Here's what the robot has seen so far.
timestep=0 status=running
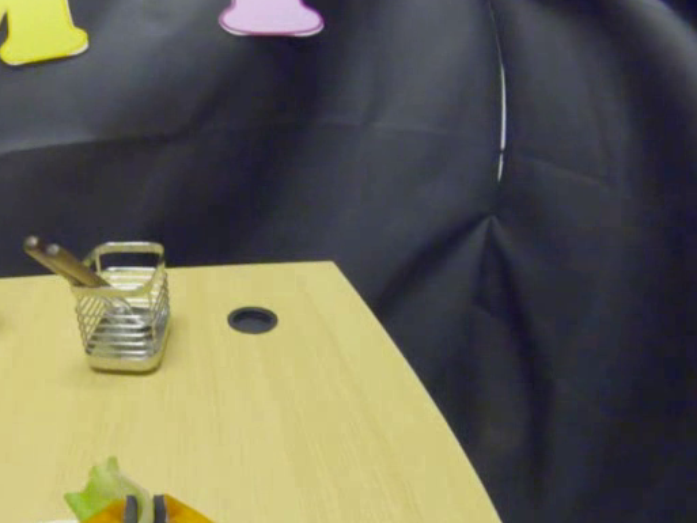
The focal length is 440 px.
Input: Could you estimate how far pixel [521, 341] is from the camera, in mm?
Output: 722
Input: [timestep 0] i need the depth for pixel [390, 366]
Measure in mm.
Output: 425
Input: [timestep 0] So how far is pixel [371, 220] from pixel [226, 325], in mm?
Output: 417
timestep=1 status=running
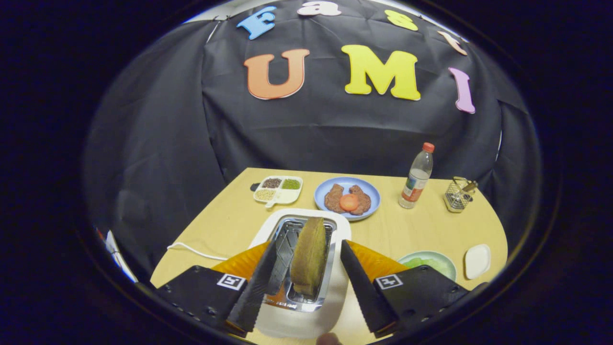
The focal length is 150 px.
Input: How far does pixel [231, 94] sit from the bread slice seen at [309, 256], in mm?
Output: 823
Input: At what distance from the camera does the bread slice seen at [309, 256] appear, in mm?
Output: 103
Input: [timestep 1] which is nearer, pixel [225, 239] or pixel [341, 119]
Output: pixel [225, 239]
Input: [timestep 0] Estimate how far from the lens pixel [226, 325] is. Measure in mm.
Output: 461
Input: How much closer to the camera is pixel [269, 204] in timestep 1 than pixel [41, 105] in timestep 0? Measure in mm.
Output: 79
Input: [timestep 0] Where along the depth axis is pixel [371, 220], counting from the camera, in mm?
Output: 800
